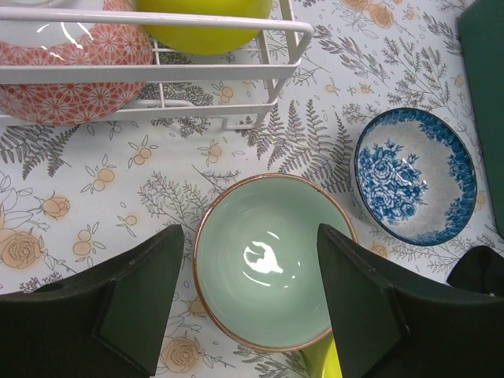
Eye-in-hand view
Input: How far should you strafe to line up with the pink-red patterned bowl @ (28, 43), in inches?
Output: 5 in to the left to line up with the pink-red patterned bowl @ (28, 43).
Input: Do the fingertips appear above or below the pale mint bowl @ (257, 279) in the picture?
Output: In the picture, the fingertips are above the pale mint bowl @ (257, 279).
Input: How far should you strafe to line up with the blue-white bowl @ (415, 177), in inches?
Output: 6 in to the right to line up with the blue-white bowl @ (415, 177).
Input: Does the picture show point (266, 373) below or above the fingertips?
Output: In the picture, point (266, 373) is below the fingertips.
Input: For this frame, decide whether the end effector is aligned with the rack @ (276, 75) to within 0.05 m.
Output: Yep
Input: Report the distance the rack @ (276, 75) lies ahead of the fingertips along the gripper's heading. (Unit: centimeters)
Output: It's 10 cm.
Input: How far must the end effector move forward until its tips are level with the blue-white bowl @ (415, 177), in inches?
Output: 5 in forward.
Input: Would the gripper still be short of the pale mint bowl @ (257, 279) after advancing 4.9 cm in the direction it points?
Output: Nope
